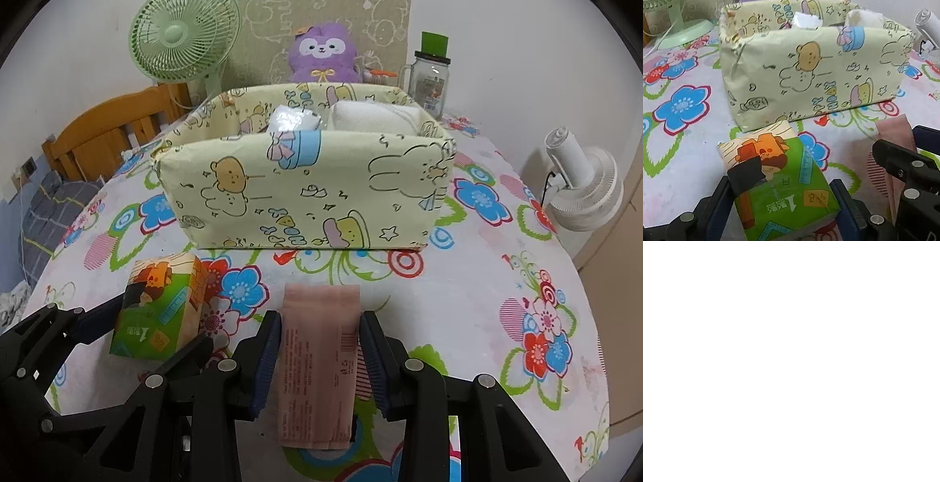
> Could you tell me how far apart the point at [681, 53] and the point at [743, 9] really are?
about 8.0 inches
> which is deeper the point at [866, 222] or the tablecloth at [654, 193]
the tablecloth at [654, 193]
> How far from the point at [789, 46] is the green tissue pack at [778, 190]?
about 3.6 inches
> Which one is more in the foreground, the point at [743, 9] or the green tissue pack at [778, 190]?
the green tissue pack at [778, 190]
> How far is the tablecloth at [654, 193] located from the point at [866, 222]?
about 6.9 inches
> So how far away from us is the point at [935, 198] in this picture?
about 2.1 inches
